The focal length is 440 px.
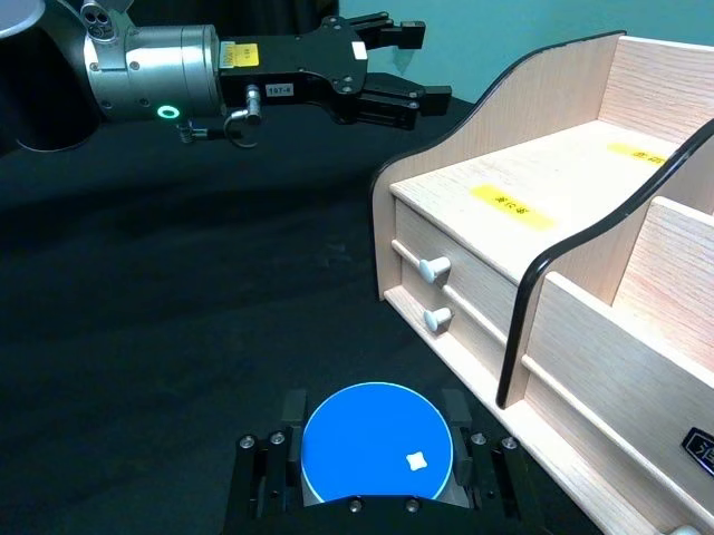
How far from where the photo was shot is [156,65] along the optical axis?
10.42 inches

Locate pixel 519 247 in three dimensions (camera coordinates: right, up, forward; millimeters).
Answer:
(74, 9, 195)

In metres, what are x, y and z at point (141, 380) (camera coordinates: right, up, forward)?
(-0.126, -0.067, 0.259)

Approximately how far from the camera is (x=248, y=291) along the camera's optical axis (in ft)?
1.035

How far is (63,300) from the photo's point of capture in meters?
0.324

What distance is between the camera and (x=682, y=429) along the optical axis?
0.446 feet

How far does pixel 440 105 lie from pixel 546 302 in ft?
0.544

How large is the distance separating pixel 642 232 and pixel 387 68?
67.8cm

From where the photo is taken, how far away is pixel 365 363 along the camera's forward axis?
255 mm

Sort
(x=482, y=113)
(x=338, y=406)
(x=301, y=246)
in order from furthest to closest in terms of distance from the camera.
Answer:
(x=301, y=246) > (x=482, y=113) > (x=338, y=406)

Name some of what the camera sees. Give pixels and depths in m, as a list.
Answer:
- box (524, 223): 0.210 m
- round blue-lidded jar (377, 444): 0.154 m

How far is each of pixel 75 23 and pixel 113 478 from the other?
0.262 metres

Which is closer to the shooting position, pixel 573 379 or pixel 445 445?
pixel 445 445

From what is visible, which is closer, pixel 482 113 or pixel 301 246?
pixel 482 113

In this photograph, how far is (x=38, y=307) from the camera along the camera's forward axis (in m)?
0.320

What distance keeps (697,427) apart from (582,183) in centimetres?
14.3

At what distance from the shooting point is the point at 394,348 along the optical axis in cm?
26.2

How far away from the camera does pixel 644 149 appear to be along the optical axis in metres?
0.263
